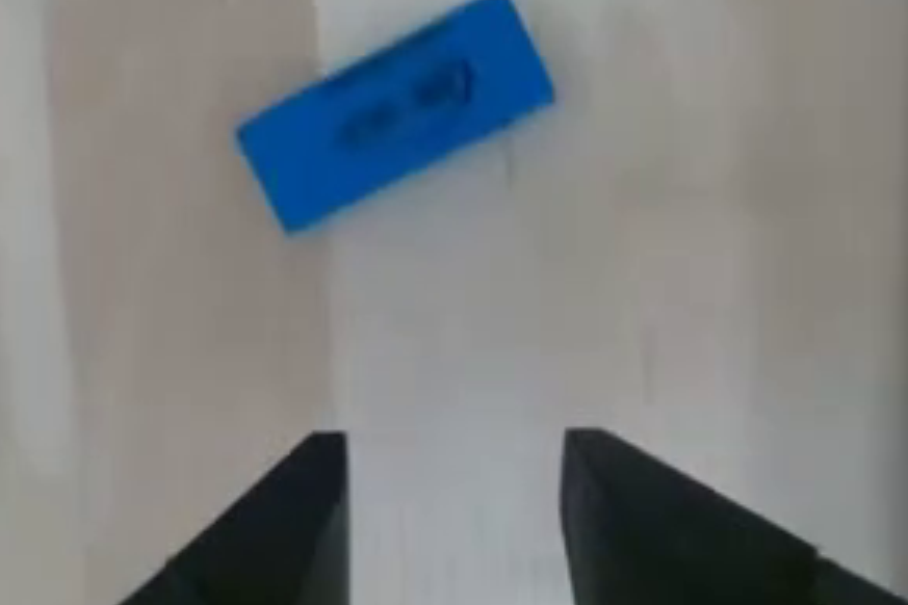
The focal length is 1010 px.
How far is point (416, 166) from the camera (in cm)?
16.1
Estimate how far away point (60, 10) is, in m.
0.169
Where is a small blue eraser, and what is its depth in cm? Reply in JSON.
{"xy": [450, 82], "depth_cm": 15.9}
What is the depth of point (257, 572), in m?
0.073
